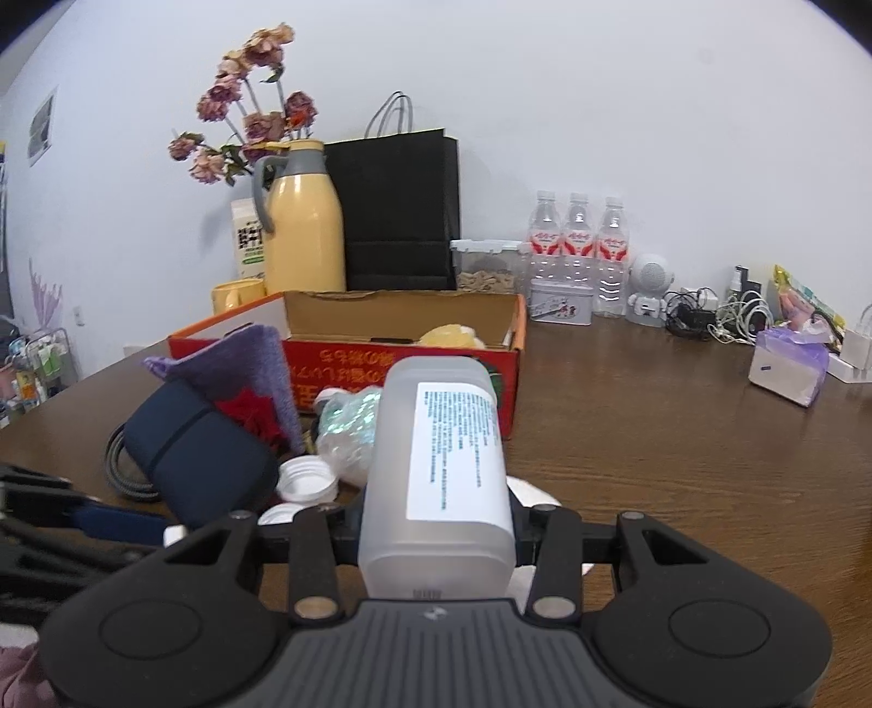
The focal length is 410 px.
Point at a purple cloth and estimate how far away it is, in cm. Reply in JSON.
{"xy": [249, 357], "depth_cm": 26.8}
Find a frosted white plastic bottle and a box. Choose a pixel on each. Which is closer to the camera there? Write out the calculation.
Frosted white plastic bottle: pixel (437, 537), depth ≈ 8.4 cm
Box: pixel (364, 347), depth ≈ 29.4 cm
Depths: 8.4 < 29.4
Closer: frosted white plastic bottle
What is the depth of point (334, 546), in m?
0.090
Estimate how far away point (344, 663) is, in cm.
4.4
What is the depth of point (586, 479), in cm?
25.9
